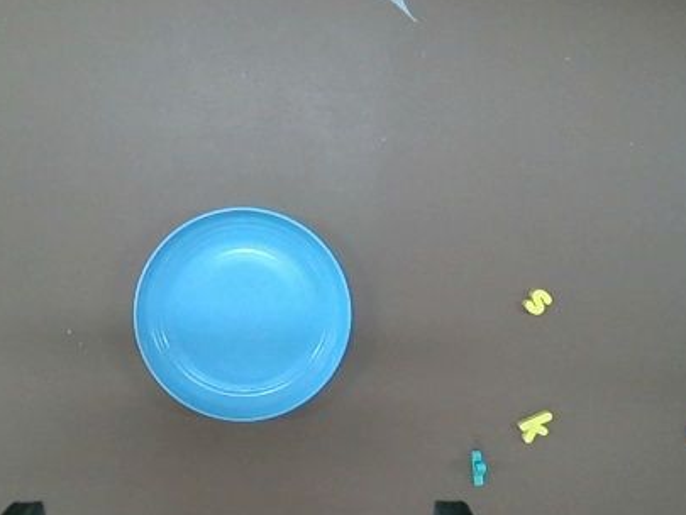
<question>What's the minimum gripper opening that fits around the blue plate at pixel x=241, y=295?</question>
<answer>About 0.197 meters</answer>
